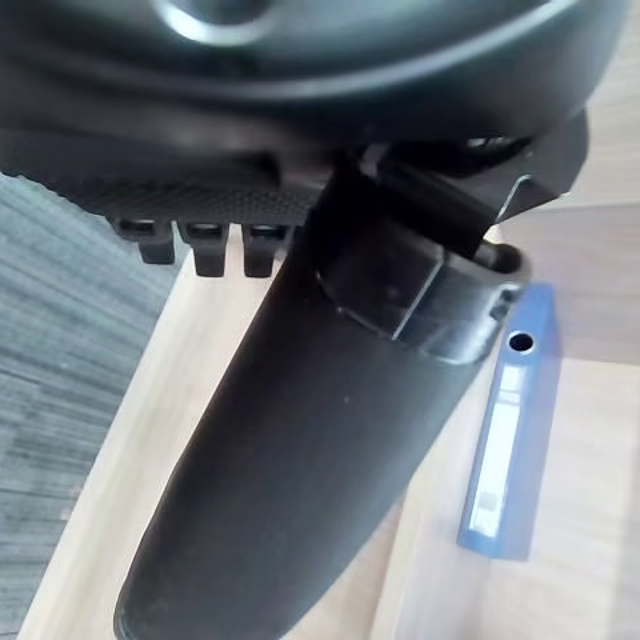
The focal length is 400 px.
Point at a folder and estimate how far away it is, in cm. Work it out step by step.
Pixel: (508, 440)
Edges: (491, 556), (545, 284)
Apparent size = sqrt((545 - 491)^2 + (556 - 284)^2) = 277 px
True size ≈ 30.5 cm
Depth = focal length * true size / apparent size = 400 * 30.5 / 277 = 44.0 cm
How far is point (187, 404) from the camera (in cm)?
65.2
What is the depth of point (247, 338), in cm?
6.5
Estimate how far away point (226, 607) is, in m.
0.065
